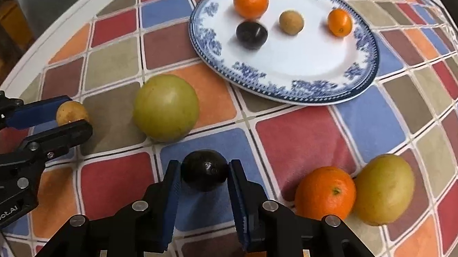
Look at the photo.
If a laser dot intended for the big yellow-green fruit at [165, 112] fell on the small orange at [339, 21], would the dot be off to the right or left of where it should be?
right
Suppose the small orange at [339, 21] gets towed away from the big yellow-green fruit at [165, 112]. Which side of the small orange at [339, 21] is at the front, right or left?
right
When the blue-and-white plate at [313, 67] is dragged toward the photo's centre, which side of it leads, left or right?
left
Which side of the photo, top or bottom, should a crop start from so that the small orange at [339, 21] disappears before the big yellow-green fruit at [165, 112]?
top
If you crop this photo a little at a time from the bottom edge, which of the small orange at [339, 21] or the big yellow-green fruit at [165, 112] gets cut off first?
the big yellow-green fruit
